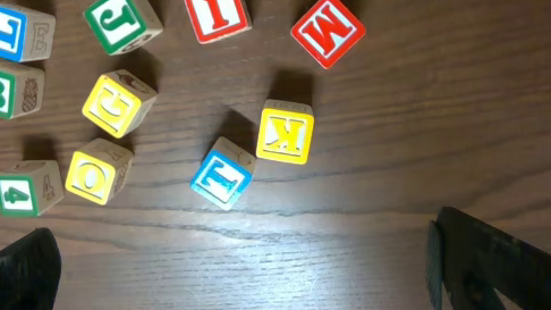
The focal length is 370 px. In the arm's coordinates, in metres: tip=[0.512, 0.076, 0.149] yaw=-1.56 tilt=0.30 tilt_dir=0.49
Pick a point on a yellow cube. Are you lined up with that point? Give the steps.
Yellow cube: pixel (287, 117)
Where the gripper would land: (265, 140)
Offset right in the picture ≈ 0.013 m
Offset up in the picture ≈ 0.014 m
Picture right, in the arm's axes = (cos(yaw), sin(yaw)) = (cos(-1.56), sin(-1.56)) = (0.011, -1.000)
Picture up, in the arm's axes = (-sin(yaw), cos(yaw)) = (1.000, 0.011)
Move = offset right × picture right + offset up × picture up = 0.013 × (0.011, -1.000) + 0.014 × (1.000, 0.011) = (0.014, -0.013) m
Target = tip + move = (0.512, 0.076) + (0.014, -0.013) = (0.526, 0.063) m
Distance to move = √(0.014² + (-0.013)²) = 0.019 m
Lined up (within 0.02 m)? 0.019 < 0.02, so yes
